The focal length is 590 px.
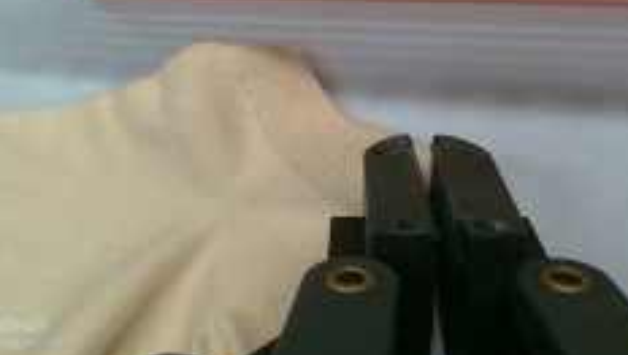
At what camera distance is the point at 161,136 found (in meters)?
0.140

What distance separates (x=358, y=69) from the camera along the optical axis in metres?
0.149

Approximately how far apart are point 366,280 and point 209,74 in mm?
85

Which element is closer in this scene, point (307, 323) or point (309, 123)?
point (307, 323)

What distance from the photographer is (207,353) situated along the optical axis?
98 millimetres

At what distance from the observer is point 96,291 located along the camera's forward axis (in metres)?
0.108

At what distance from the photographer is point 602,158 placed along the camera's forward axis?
4.64 inches

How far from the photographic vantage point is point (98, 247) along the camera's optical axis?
12.1 centimetres

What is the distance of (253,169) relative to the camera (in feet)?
0.395

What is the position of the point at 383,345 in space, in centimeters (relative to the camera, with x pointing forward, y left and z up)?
(6.1, -0.7, -1.7)

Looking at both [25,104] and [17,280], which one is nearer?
[17,280]

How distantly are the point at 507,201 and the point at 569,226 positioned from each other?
0.133ft

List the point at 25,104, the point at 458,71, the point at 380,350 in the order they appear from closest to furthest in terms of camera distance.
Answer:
the point at 380,350 < the point at 458,71 < the point at 25,104

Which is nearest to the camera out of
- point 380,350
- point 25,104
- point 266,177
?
point 380,350

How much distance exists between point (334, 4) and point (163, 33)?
0.168 ft

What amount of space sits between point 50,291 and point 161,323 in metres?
0.029

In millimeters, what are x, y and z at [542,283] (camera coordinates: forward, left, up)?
(68, -27, -13)

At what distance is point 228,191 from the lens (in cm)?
11.9

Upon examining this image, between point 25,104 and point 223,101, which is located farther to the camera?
point 25,104

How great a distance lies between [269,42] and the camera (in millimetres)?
162

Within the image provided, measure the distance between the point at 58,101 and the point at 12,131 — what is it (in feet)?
0.048

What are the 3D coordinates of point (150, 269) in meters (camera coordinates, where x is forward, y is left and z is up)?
(0.107, 0.028, -0.016)

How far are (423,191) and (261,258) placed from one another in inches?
1.31
